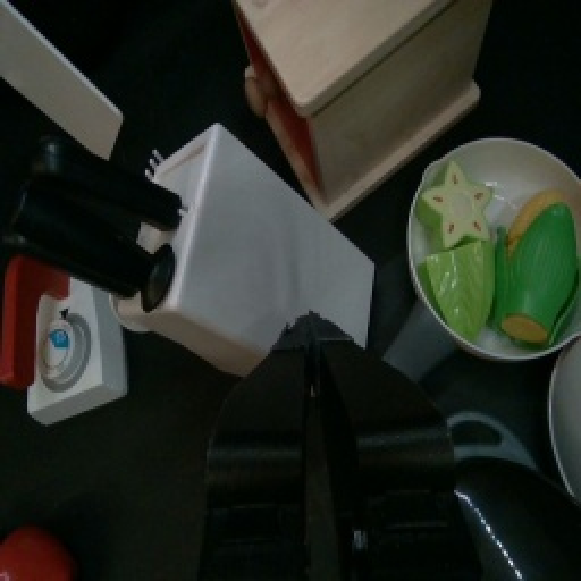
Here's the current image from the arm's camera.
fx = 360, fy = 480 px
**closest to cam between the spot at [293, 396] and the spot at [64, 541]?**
The spot at [293, 396]

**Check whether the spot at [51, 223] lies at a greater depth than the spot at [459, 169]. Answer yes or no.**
No

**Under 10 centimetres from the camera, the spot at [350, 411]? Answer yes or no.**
Yes

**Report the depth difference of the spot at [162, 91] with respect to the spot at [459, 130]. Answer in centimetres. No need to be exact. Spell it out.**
Nine centimetres

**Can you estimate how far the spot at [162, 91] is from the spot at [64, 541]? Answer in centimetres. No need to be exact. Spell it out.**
Thirty-three centimetres

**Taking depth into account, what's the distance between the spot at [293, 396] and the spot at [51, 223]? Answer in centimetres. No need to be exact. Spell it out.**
Ten centimetres

